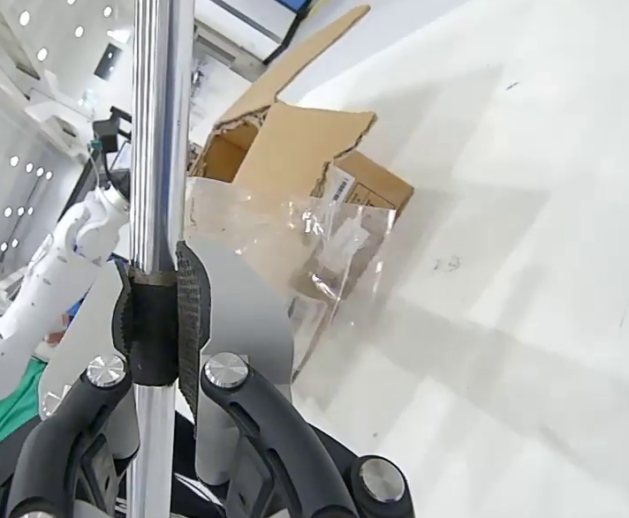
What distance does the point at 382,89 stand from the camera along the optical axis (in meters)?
0.608

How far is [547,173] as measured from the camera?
32.8 cm

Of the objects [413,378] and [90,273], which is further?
[90,273]

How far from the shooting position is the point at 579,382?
9.74 inches

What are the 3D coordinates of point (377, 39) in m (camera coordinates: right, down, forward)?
(0.349, -1.271, 2.608)

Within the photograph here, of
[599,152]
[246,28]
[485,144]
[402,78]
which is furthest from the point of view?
[246,28]

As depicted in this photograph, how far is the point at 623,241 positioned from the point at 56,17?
668.2 cm

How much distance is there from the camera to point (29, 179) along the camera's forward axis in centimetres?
532.1

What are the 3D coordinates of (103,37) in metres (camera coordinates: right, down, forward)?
(-2.850, -3.030, 5.263)

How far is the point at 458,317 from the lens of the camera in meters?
0.330

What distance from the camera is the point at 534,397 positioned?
26.0 centimetres

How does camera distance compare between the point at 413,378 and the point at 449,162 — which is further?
the point at 449,162

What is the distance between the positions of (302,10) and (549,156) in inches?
196.64

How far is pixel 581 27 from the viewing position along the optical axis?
363 mm

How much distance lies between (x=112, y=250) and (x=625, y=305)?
679mm

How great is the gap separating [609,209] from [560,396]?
0.112m

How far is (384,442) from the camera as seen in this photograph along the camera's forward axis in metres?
0.326

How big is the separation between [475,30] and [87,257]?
2.061ft

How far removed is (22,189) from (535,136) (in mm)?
6616

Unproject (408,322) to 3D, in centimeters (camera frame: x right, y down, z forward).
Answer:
(7.0, 5.4, 36.7)

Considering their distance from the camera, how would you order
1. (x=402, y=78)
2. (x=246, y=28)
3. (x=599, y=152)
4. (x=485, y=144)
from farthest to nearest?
(x=246, y=28) > (x=402, y=78) > (x=485, y=144) > (x=599, y=152)

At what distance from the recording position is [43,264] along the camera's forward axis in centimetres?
62.9

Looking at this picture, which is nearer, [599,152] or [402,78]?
[599,152]
